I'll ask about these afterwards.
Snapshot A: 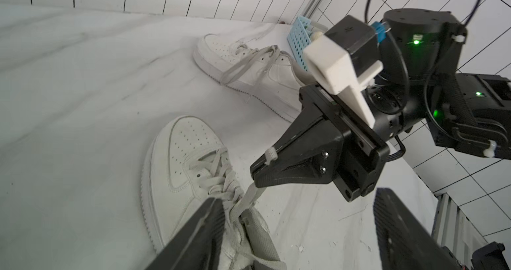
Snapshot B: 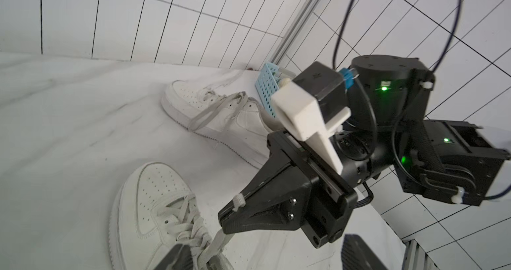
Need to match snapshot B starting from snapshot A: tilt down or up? up
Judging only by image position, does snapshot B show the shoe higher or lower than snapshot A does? lower
